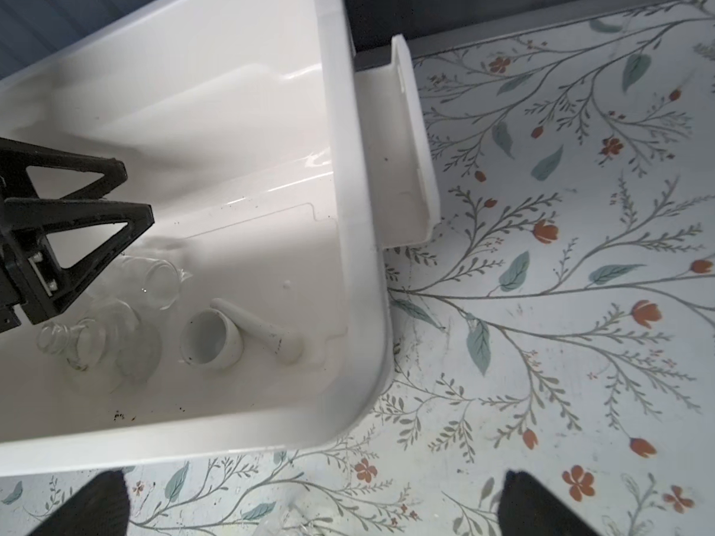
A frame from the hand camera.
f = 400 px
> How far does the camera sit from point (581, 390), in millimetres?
262 mm
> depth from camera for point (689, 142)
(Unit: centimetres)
29.2 cm
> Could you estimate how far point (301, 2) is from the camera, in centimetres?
22.3 cm
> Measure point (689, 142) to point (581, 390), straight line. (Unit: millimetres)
174 mm
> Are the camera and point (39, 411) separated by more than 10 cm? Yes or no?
yes
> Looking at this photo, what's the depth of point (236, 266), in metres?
0.356 m
